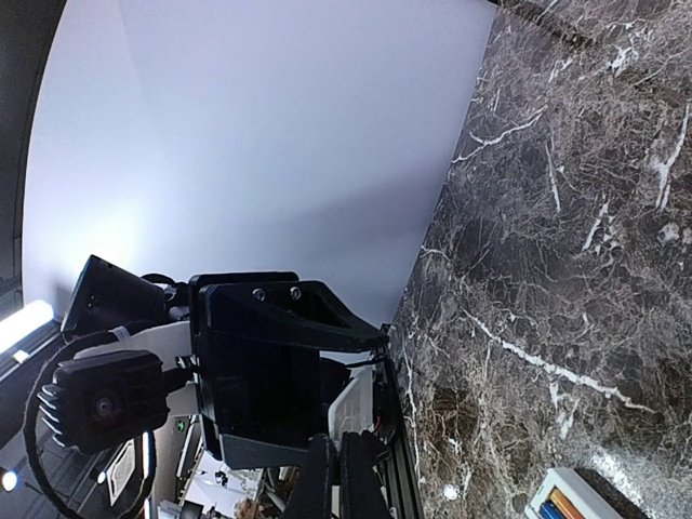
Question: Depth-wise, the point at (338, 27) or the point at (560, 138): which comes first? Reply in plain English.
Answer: The point at (560, 138).

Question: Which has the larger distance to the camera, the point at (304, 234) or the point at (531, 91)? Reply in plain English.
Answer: The point at (304, 234) lies farther out.

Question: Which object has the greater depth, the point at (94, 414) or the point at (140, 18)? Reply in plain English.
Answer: It would be the point at (140, 18).

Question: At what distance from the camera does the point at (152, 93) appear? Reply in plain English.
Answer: That's 625 mm.

